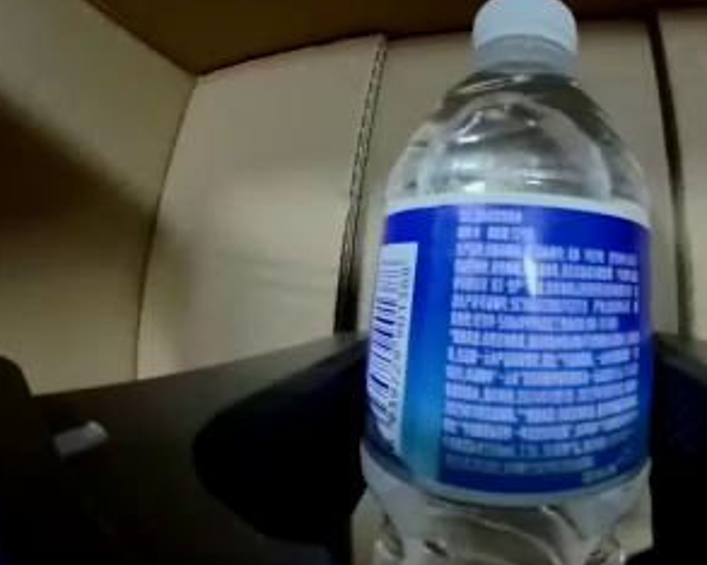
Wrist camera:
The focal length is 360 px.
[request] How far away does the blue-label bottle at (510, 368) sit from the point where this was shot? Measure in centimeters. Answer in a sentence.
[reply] It's about 6.3 centimetres away.
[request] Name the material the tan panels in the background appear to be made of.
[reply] Cardboard
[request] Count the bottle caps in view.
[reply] There is one bottle cap.
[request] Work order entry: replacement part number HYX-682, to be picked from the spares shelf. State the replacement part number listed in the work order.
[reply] HYX-682
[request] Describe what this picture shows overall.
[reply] A clear bottle with a white cap and a blue label stands upright near the camera, with a barcode on the label's left side. Dark gripper parts fill the lower part of the view. Behind them are plain tan panels that look like cardboard.
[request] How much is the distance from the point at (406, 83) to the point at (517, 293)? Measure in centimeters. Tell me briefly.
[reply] Best guess: 11.4 centimetres.
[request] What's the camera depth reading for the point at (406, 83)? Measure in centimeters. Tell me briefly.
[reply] Looks like 13.5 centimetres.
